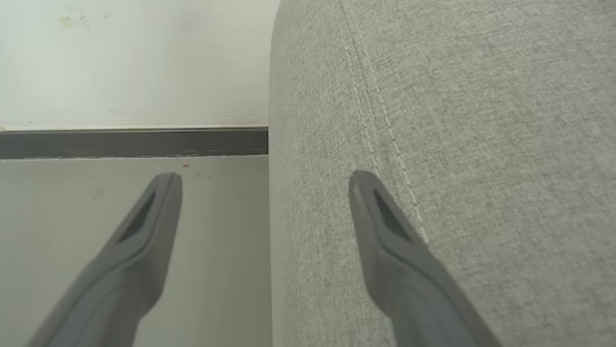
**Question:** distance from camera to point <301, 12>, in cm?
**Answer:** approx. 27.1cm

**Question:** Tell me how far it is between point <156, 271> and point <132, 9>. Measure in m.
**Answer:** approx. 0.451m

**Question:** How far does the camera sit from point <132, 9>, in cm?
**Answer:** approx. 45.6cm

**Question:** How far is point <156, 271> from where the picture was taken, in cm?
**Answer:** approx. 8.8cm

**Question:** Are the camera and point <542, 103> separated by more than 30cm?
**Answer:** no

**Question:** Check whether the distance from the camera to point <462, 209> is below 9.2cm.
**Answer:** no

